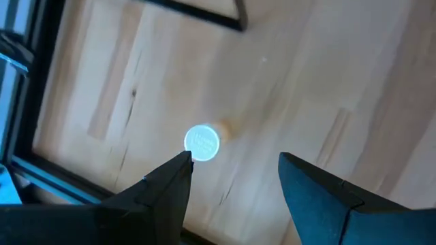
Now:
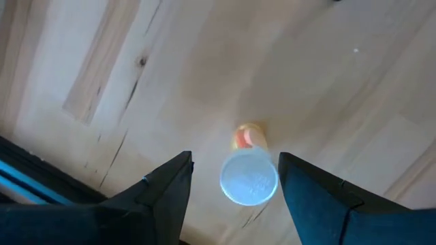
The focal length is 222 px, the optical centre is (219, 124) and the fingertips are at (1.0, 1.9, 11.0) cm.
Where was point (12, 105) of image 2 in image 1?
[56, 137]
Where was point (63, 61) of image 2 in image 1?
[86, 101]
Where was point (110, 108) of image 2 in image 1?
[117, 128]
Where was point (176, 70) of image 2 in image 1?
[156, 94]
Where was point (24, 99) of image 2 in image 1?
[63, 131]
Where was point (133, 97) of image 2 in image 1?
[131, 117]
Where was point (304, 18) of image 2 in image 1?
[227, 46]
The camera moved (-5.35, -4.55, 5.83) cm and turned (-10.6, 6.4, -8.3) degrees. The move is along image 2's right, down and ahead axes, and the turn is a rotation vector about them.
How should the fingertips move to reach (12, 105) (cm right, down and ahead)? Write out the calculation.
Same point in image 1: (56, 137)
Lens distortion: small
Without the rotation = (56, 137) rotated by (10.6, -6.4, 8.3) degrees = (14, 67)
Parallax in y = 67 - 105 = -38 px
Pixels from centre = 67 - 124 = -57 px
Depth = (focal length * move down - pixels from centre * move ahead) / parallax = (222 * (-4.55) - (-57) * 5.83) / (-38) = (-1010.1 - (-332.31)) / (-38) = -677.79 / (-38) = 17.8 cm
Right of the camera: about -16.9 cm
Down from the camera: about -1.6 cm
From the fingertips = (right, down, depth) - fingertips = (-16.9, -1.6, 17.8) - (1.0, 1.9, 11.0) = (-17.9, -3.5, 6.8) cm
Is that point where the fingertips would close? no
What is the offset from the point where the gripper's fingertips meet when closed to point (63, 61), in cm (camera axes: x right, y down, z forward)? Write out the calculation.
Same point in image 1: (86, 101)
Lens distortion: small
Without the rotation = (86, 101) rotated by (10.6, -6.4, 8.3) degrees = (51, 31)
Parallax in y = 31 - 61 = -30 px
Pixels from centre = 31 - 124 = -93 px
Depth = (focal length * move down - pixels from centre * move ahead) / parallax = (222 * (-4.55) - (-93) * 5.83) / (-30) = (-1010.1 - (-542.19)) / (-30) = -467.91 / (-30) = 15.6 cm
Right of the camera: about -11.1 cm
Down from the camera: about -4.5 cm
From the fingertips = (right, down, depth) - fingertips = (-11.1, -4.5, 15.6) - (1.0, 1.9, 11.0) = (-12.1, -6.4, 4.6) cm
Is that point where the fingertips would close? no
